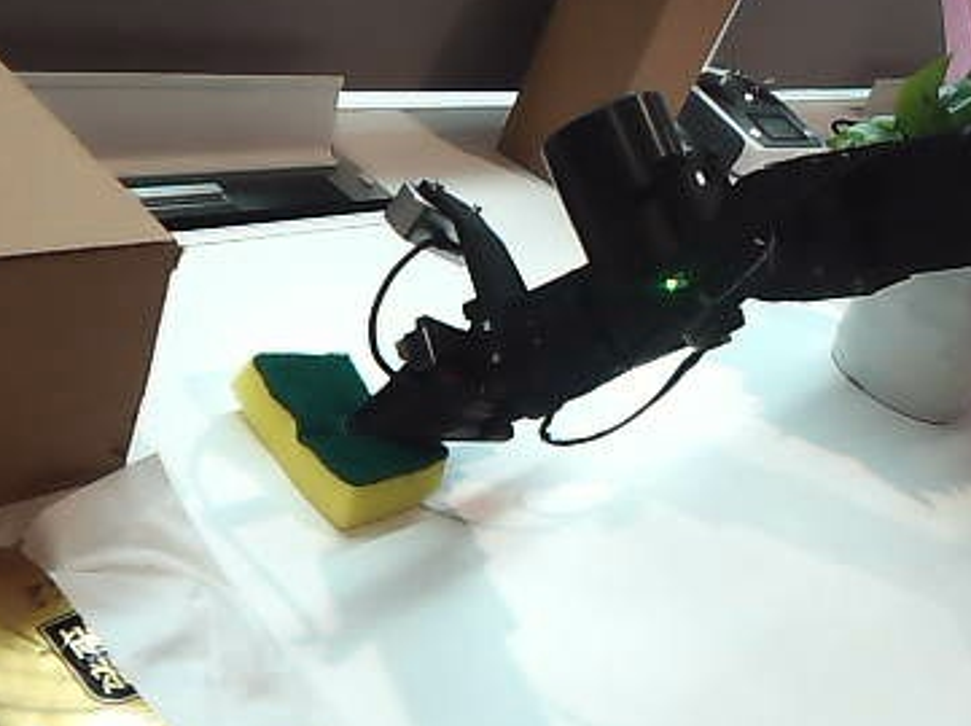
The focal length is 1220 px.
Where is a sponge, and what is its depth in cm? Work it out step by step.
Pixel: (359, 482)
Opposite edges: (257, 355), (409, 507)
Size in the image = √((409 - 257)² + (507 - 355)²) = 215 px
True size ≈ 11.3 cm
Distance = focal length · true size / size in the image = 1220 · 11.3 / 215 = 64.1 cm
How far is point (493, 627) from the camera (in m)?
0.59
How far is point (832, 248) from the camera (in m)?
0.50
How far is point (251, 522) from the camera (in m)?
0.58
